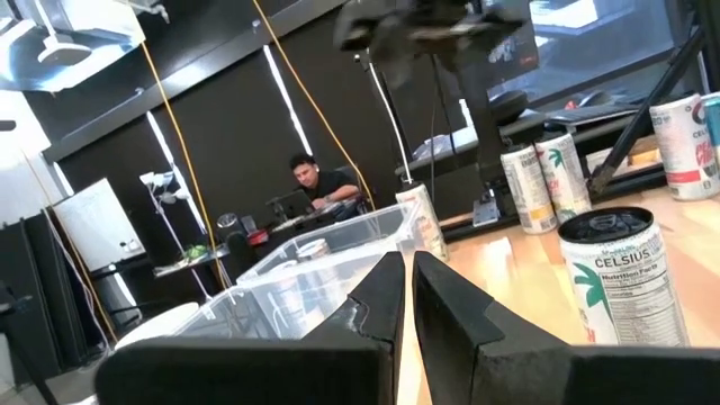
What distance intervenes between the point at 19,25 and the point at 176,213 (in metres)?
1.838

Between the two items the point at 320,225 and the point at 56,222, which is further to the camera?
the point at 56,222

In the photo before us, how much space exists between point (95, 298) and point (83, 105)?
2.233 meters

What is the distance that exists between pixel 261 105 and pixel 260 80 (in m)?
0.208

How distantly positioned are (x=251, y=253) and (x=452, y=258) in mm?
2056

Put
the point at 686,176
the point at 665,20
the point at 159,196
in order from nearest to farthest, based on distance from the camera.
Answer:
the point at 686,176 < the point at 665,20 < the point at 159,196

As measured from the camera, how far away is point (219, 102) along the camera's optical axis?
10.741 feet

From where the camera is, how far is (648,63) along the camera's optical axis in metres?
2.849

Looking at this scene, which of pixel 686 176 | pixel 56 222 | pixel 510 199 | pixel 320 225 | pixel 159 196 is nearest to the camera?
pixel 686 176

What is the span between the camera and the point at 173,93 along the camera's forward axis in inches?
132.05

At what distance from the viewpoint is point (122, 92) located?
11.371 feet

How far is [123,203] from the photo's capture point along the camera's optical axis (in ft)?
12.394

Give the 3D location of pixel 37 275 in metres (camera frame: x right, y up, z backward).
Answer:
(-3.776, -0.788, -4.181)

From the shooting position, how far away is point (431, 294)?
0.262 feet

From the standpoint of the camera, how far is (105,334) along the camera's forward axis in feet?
14.253

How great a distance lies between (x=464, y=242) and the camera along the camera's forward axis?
770 mm

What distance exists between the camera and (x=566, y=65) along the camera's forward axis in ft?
9.747

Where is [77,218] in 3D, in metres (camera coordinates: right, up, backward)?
(-3.220, -0.133, -4.055)

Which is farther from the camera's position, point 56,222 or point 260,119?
point 56,222

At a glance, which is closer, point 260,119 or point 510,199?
point 510,199

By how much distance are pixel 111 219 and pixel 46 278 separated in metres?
1.198

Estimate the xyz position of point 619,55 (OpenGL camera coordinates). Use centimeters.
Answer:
(203.8, 120.6, -287.5)

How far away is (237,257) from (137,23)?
7.803ft
